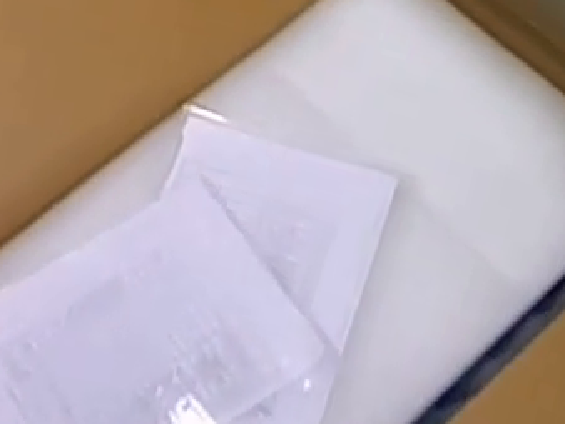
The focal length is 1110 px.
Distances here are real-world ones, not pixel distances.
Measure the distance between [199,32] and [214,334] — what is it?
222mm

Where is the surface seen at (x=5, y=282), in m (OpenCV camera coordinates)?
(-0.178, 0.046, 0.717)

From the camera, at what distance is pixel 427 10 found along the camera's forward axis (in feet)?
2.620

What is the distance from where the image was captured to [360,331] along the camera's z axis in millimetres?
690

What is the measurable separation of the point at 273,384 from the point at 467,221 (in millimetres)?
167

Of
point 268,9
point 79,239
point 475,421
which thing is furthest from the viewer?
point 268,9

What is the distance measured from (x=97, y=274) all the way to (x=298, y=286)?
5.09 inches

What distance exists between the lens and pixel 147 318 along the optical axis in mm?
697

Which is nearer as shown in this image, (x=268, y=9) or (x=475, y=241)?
(x=475, y=241)

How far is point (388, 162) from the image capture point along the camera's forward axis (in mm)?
740

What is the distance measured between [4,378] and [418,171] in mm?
296

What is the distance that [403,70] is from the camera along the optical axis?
2.502ft

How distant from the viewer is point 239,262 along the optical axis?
0.710m

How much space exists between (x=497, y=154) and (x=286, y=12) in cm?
19.0

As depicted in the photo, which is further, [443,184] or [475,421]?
[443,184]

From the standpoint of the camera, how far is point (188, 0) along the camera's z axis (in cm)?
77.5

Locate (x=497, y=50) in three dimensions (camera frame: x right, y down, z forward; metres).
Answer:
(0.153, -0.115, 0.789)

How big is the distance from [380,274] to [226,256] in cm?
9.9

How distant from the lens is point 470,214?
28.49 inches

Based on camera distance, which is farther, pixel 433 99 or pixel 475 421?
pixel 433 99

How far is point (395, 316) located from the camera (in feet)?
2.284

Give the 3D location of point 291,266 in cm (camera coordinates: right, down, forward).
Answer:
(0.6, 3.5, 70.6)

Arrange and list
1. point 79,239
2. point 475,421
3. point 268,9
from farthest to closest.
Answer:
point 268,9 > point 79,239 > point 475,421
